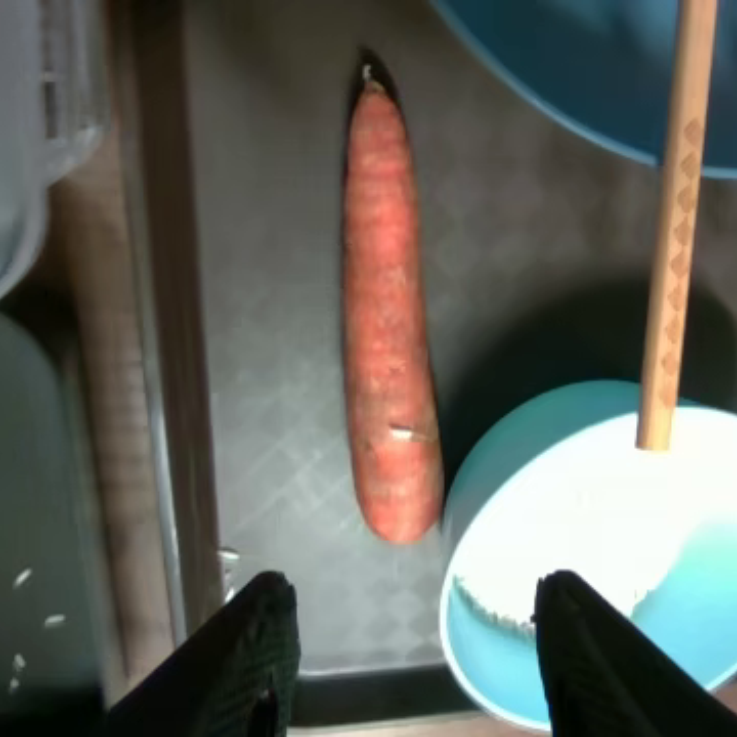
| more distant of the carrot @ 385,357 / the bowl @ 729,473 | bowl |
